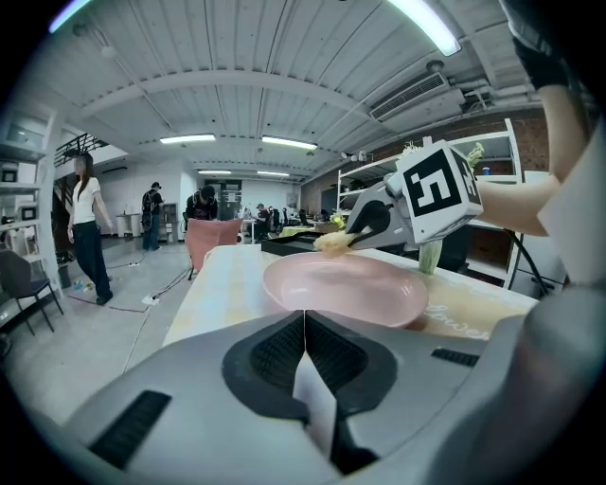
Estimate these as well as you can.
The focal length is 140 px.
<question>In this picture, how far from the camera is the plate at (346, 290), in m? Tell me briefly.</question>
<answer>I'd say 0.22 m.</answer>
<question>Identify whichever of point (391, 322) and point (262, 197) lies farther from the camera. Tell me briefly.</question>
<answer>I'd go with point (262, 197).</answer>
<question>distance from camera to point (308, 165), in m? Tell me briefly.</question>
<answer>I'd estimate 4.90 m.</answer>
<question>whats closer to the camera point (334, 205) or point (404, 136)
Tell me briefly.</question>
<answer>Pretty sure it's point (404, 136).</answer>
